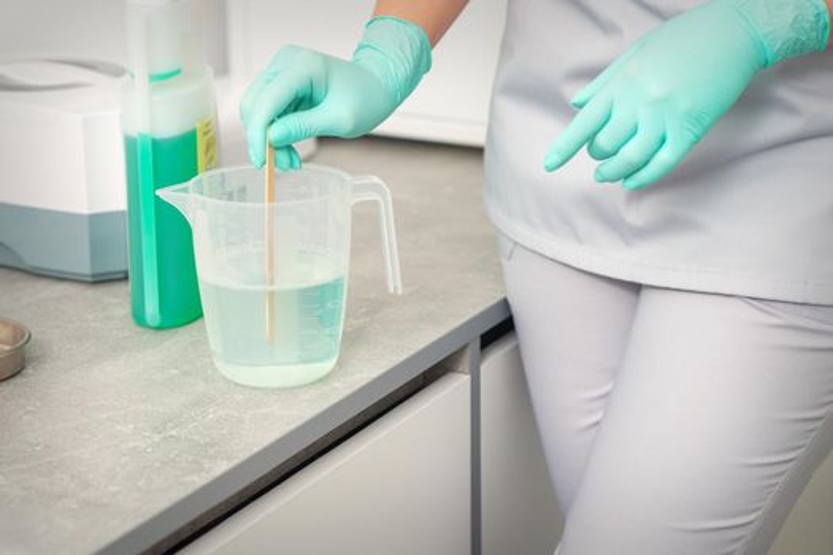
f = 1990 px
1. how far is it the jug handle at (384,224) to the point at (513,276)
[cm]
~16.7 centimeters
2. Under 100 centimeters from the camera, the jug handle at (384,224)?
No
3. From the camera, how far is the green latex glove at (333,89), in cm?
~159.0 centimeters
